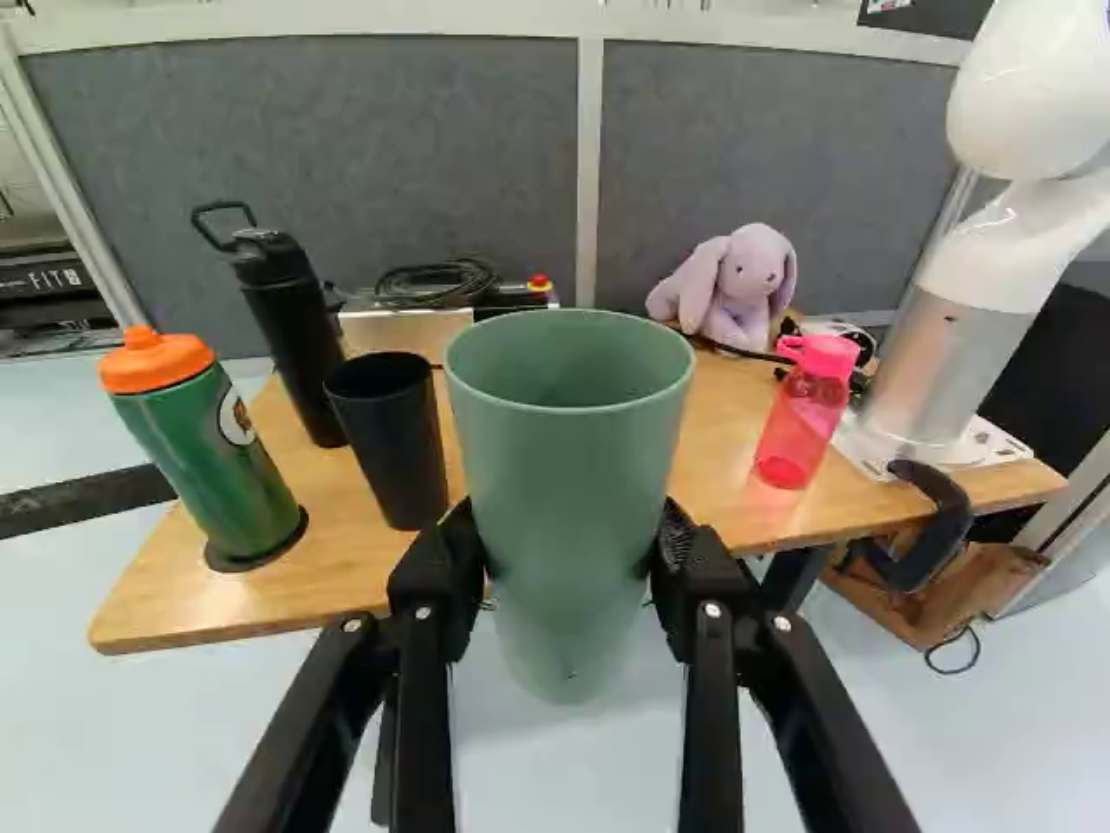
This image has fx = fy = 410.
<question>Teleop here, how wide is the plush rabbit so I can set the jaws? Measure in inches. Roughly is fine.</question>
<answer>8 inches.</answer>
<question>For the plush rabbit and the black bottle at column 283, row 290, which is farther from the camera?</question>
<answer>The plush rabbit.</answer>
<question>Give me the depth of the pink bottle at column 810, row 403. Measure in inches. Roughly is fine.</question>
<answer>17 inches.</answer>
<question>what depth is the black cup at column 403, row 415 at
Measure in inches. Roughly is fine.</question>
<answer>13 inches.</answer>
